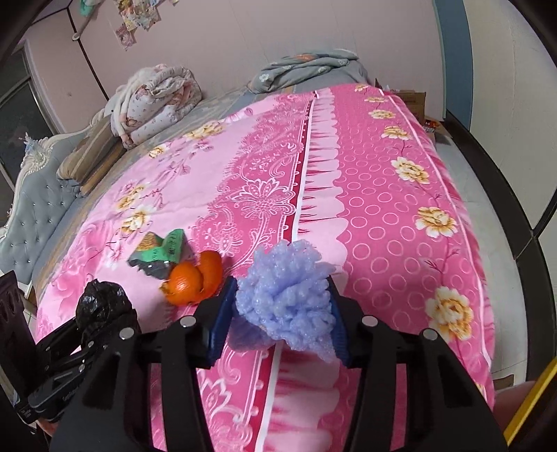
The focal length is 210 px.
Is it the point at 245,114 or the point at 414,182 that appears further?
the point at 245,114

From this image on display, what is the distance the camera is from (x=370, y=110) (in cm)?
33.8

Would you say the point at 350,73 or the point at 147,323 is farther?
the point at 350,73

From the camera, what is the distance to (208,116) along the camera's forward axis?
917 millimetres

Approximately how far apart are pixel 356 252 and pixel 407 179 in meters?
0.115

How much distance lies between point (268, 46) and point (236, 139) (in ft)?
3.929

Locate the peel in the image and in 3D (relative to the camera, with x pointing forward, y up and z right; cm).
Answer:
(191,278), at (17.4, -4.7, -7.8)

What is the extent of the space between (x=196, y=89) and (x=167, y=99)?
362 mm

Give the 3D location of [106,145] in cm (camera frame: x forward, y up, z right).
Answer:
(110.0, 59.1, -128.0)

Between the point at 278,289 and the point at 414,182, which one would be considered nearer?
the point at 278,289

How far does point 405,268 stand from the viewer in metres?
0.147

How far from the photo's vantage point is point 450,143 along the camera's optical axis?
1.019 meters

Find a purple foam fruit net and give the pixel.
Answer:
(285, 299)

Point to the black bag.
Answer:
(101, 306)

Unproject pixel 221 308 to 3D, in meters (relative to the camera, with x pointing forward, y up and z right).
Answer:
(0.085, -0.035, -0.025)

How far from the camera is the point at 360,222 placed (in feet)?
0.613

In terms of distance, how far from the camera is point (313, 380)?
0.378ft

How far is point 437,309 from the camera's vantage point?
0.393 feet

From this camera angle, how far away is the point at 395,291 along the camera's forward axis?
0.455ft

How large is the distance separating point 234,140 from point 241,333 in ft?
1.298

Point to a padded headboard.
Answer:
(31, 194)

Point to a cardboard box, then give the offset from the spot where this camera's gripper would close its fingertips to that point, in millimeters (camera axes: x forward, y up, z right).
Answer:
(414, 101), offset (744, 739, 755)
